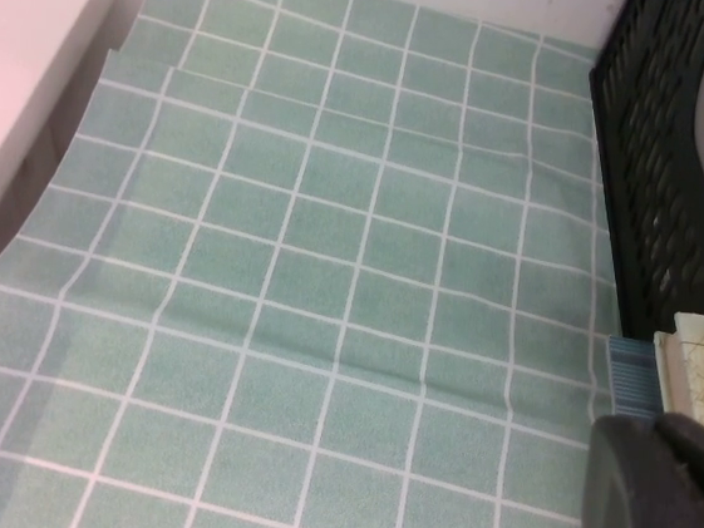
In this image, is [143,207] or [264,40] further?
[264,40]

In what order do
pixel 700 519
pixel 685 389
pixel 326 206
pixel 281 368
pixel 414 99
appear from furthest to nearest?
pixel 414 99, pixel 326 206, pixel 281 368, pixel 685 389, pixel 700 519

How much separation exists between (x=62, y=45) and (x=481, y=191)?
0.981 feet

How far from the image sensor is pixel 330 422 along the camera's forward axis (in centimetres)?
39.7

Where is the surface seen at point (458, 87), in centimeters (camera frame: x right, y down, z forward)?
(7.8, -13.0, 56.3)

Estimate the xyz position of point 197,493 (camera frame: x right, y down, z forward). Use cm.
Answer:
(-7.4, 11.0, 36.6)

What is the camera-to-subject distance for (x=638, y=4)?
529 millimetres

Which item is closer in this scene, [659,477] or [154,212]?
[659,477]

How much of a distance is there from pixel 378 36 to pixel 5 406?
36.5 centimetres

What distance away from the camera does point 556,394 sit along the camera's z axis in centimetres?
42.8

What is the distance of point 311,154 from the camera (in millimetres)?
497

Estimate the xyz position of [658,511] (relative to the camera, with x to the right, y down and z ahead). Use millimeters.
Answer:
(34, 28, 85)

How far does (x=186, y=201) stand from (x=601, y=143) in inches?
11.68

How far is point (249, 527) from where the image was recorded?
362 millimetres

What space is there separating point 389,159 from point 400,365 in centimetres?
15.1

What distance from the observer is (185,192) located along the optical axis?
1.523 ft

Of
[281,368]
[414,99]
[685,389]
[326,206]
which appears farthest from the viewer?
[414,99]

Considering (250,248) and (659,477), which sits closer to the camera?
(659,477)

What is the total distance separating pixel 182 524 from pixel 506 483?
164 millimetres

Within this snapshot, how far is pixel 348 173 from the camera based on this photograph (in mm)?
493

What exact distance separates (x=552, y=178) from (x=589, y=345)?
0.127 m

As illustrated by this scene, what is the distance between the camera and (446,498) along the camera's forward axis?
1.266ft

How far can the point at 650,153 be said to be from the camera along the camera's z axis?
473 millimetres
